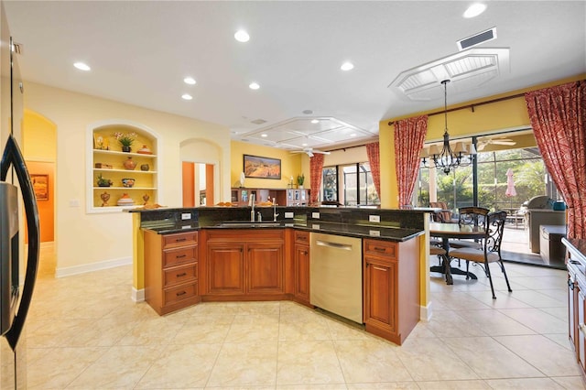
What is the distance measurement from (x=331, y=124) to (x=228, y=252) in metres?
4.26

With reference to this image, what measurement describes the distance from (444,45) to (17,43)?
485 centimetres

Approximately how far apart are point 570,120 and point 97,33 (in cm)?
634

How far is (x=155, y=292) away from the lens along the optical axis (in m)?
2.68

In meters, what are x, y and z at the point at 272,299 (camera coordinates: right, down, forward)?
(-0.25, 1.27, 2.89)

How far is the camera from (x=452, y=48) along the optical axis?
2.87m

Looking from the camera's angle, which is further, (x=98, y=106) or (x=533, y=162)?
(x=533, y=162)

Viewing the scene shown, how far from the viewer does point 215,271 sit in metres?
2.84

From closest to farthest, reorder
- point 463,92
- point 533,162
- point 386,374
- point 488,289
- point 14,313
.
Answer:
1. point 14,313
2. point 386,374
3. point 488,289
4. point 463,92
5. point 533,162

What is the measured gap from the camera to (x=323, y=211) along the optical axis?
10.6ft

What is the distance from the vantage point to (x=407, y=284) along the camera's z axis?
2174 mm

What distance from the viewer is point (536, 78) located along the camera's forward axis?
3.63 meters

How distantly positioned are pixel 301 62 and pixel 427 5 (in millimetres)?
1479

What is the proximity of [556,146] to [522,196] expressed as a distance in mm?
2190

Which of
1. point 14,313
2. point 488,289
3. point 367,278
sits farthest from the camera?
point 488,289

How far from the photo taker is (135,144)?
4898mm

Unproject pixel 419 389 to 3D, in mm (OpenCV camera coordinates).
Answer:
(829, 1272, 1564)

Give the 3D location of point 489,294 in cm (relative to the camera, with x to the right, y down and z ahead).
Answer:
(250, 126, 304)

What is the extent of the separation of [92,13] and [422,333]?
432 centimetres

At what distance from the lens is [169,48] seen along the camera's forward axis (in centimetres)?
283

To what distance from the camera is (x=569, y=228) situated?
366 cm

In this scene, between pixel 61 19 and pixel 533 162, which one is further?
pixel 533 162

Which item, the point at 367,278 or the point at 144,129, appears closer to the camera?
the point at 367,278
